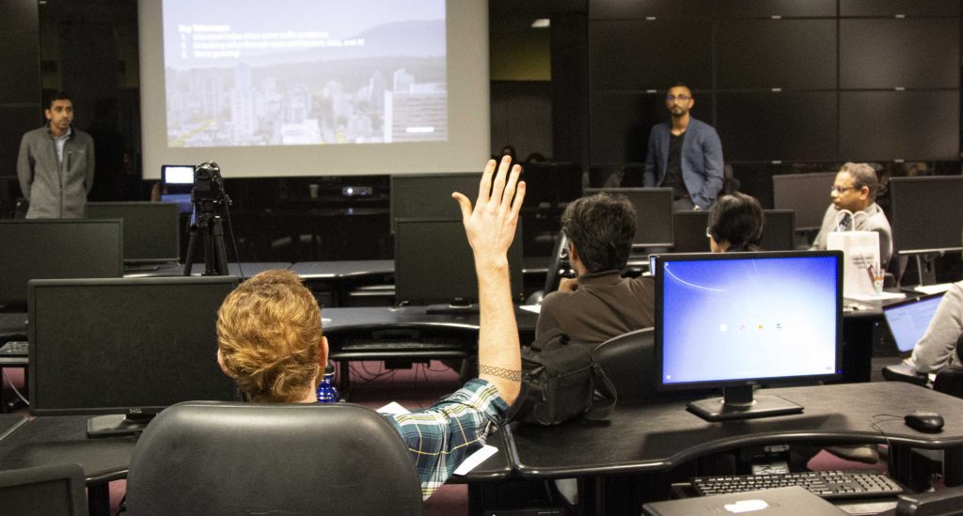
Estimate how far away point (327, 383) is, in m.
3.457
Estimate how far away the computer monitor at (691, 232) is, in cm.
528.9
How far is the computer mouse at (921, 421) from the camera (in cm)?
228.5
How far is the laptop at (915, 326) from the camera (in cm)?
374.6
